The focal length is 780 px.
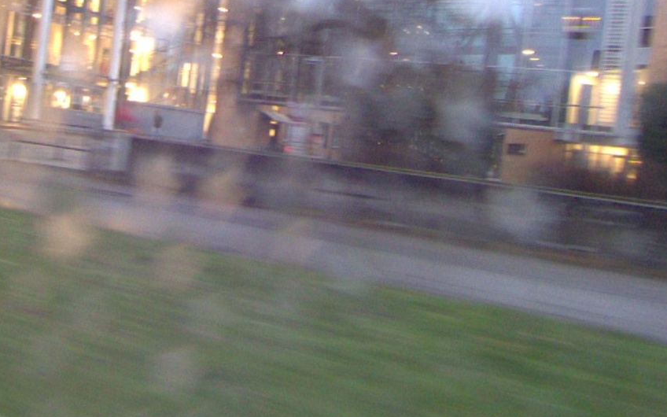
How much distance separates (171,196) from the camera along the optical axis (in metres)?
13.0

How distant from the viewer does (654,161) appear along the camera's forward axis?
18.1 meters

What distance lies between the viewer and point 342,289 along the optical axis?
673 centimetres

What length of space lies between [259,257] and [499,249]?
4.84 m

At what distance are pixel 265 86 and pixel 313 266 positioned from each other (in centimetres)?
1427

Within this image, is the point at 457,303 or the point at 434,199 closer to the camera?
the point at 457,303

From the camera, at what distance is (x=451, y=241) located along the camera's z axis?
1185 centimetres

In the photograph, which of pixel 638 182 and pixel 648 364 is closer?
pixel 648 364

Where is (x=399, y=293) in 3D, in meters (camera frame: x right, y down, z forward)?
(0.53, 0.69, 6.94)

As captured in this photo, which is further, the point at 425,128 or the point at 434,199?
the point at 425,128

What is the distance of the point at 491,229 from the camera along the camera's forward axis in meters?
11.9

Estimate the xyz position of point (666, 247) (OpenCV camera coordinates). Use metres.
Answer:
(4.22, 0.45, 11.21)

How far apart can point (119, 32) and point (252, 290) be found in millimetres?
36937

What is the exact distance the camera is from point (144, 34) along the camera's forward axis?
4517 cm

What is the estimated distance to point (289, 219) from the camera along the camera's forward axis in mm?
11912

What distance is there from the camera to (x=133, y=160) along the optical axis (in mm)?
14034

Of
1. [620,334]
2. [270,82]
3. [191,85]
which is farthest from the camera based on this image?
[191,85]

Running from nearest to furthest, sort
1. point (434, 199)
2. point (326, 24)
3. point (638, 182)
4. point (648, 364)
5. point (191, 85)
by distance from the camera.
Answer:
point (648, 364), point (434, 199), point (638, 182), point (326, 24), point (191, 85)

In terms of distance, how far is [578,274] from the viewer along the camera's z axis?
405 inches

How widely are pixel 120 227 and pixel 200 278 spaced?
2.49m

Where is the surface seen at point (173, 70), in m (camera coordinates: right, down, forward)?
(-10.06, -8.37, 48.01)

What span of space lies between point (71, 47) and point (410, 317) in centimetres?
1629

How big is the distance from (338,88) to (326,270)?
13.6 m
